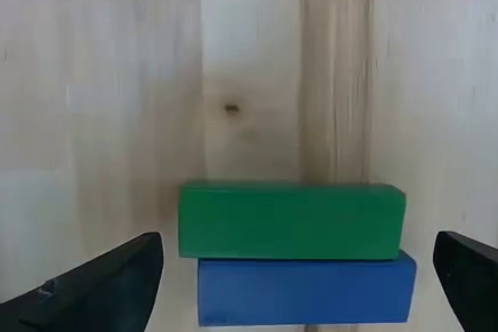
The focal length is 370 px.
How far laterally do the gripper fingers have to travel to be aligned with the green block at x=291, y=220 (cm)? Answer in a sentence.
The sideways correction needed to align the end effector with the green block at x=291, y=220 is 0.4 centimetres to the left.
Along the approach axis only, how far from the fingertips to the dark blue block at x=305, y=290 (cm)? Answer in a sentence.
The gripper's remaining advance to be level with the dark blue block at x=305, y=290 is 1.0 centimetres.
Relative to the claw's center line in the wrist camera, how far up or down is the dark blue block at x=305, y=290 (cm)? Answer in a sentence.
In the gripper's frame, the dark blue block at x=305, y=290 sits relative to its pointing line, up or down, at 2.1 centimetres down.
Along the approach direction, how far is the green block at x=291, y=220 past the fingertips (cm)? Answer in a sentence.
The axial distance from the jaws to the green block at x=291, y=220 is 1.3 centimetres.
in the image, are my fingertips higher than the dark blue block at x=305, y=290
Yes.
